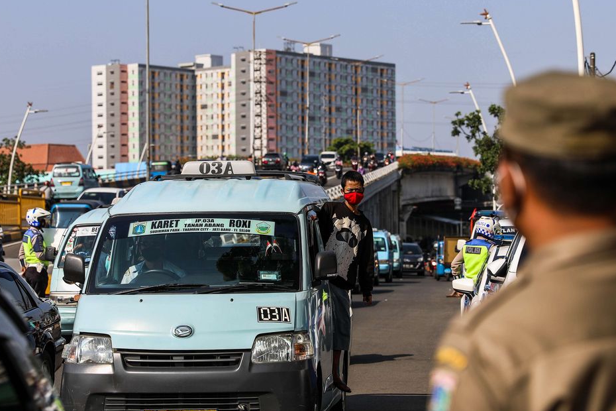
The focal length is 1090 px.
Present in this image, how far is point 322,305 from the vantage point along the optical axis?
874 cm

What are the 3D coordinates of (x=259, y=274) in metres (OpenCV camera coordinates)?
(-0.37, 0.53, 8.30)

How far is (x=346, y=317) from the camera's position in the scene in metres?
9.22

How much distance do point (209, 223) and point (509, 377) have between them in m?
6.69

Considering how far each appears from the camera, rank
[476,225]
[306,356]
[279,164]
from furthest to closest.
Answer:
[279,164]
[476,225]
[306,356]

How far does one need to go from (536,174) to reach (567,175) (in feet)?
0.20

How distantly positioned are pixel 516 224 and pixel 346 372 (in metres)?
7.67

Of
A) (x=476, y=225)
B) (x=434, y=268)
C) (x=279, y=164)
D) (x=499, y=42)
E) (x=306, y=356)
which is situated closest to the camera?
(x=306, y=356)

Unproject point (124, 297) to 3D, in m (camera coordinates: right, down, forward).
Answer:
(-1.34, 0.67, 7.90)

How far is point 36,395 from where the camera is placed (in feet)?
11.0

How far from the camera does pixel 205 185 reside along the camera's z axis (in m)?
9.07

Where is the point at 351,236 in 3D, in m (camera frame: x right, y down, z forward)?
(0.38, 0.27, 9.52)

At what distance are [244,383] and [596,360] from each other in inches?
223

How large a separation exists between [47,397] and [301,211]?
5.30 meters

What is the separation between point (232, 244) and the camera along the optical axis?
8409 millimetres

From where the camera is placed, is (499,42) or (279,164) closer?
(499,42)

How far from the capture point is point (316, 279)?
28.0 ft

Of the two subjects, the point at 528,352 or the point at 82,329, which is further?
the point at 82,329

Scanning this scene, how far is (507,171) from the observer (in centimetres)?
218

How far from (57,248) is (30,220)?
3.05ft

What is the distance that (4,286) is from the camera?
9312 mm

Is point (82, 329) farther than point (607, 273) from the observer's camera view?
Yes

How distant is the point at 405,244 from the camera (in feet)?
195
